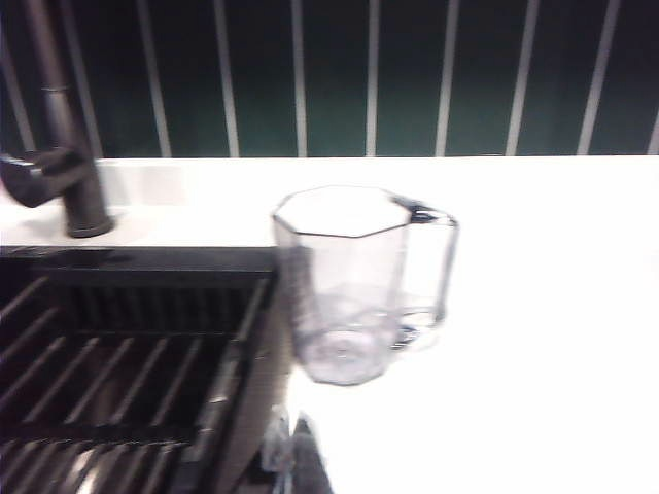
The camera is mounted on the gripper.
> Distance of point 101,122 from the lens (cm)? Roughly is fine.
Measured from the camera, point 101,122 is 52 cm away.
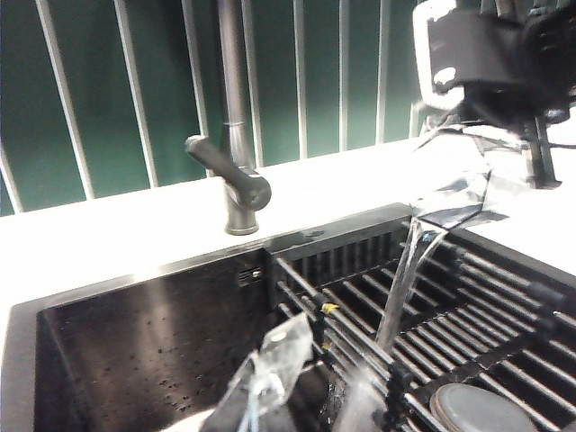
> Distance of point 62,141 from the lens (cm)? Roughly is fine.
Measured from the camera, point 62,141 is 48 cm away.
